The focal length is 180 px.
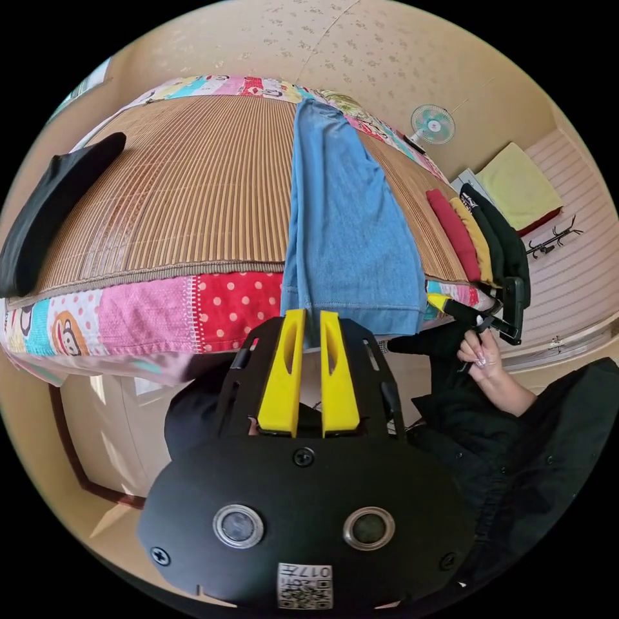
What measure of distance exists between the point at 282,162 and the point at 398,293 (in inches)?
14.05

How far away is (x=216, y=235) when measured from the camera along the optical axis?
0.21 metres

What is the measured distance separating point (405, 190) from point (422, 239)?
0.843 ft

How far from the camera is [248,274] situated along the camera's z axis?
0.694ft

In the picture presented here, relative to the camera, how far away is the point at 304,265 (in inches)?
9.20

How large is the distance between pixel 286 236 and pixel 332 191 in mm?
171

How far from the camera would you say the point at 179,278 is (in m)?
0.18

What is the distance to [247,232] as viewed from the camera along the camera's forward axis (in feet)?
0.73

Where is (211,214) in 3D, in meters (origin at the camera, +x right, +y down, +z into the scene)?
(-0.145, -0.147, 0.212)

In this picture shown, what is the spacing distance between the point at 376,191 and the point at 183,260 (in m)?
0.46

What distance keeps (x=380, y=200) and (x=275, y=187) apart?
10.01 inches

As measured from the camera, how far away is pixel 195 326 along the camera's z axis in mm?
180

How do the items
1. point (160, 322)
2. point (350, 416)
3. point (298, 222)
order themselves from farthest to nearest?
point (298, 222) > point (160, 322) > point (350, 416)

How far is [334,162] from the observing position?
36.0 cm

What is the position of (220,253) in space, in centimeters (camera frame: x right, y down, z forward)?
(-11.5, -7.9, 20.2)

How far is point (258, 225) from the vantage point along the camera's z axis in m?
0.23

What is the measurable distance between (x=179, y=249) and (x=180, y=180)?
16.2 centimetres

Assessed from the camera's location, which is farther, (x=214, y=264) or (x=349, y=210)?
(x=349, y=210)

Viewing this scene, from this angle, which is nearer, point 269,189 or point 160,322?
point 160,322

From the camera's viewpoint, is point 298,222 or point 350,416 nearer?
point 350,416

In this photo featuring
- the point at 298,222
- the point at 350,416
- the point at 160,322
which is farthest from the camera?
the point at 298,222

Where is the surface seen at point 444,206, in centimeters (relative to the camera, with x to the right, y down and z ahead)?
(50.9, -42.9, 51.7)

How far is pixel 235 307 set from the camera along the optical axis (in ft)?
0.65
